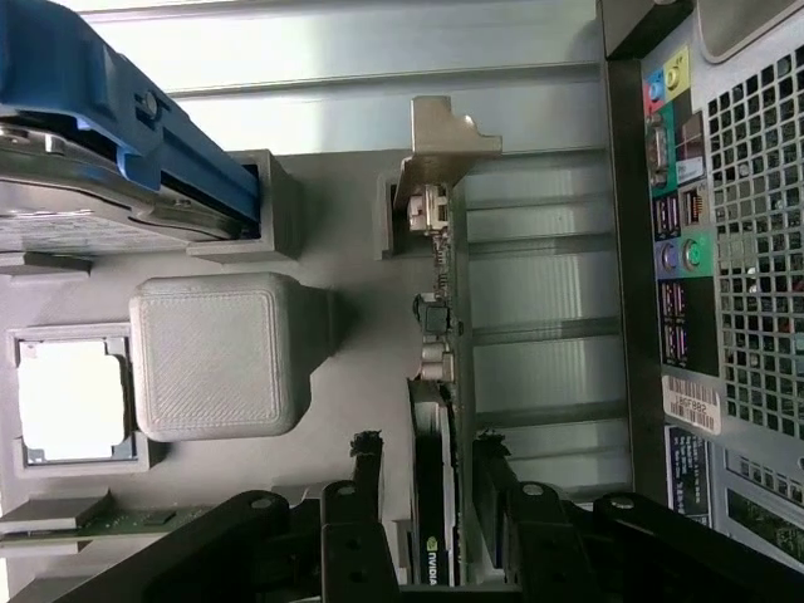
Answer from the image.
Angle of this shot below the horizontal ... 89 deg
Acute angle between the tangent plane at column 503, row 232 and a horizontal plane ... 0 deg
